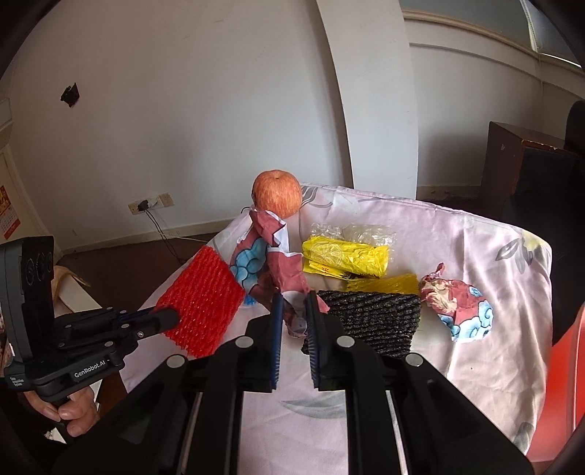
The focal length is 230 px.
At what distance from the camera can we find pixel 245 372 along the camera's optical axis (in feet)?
0.219

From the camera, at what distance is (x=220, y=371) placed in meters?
0.061

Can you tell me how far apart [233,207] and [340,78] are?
32.51 inches

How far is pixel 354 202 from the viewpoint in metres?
0.342

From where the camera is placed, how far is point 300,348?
0.662 ft

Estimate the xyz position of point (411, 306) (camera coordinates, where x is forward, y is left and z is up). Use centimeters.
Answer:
(16.0, -9.6, -5.3)

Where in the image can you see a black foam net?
(373, 322)

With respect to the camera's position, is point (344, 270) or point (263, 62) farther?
point (263, 62)

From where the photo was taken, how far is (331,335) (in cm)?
8.4

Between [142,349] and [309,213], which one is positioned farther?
[309,213]

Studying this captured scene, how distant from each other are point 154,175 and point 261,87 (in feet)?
2.507

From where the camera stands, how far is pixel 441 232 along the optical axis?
257 mm

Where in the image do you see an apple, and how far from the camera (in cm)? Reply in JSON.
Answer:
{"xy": [277, 197], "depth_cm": 33.1}

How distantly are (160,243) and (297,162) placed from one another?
3.588 ft

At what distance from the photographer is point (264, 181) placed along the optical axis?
0.333m

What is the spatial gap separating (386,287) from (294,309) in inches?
5.20

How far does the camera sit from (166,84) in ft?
2.343

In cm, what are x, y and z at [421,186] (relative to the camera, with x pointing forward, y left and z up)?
(103.4, -67.9, 28.9)

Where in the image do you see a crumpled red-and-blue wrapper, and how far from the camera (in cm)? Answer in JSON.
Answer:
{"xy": [271, 263], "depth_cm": 13.5}

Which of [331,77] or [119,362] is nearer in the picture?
[119,362]
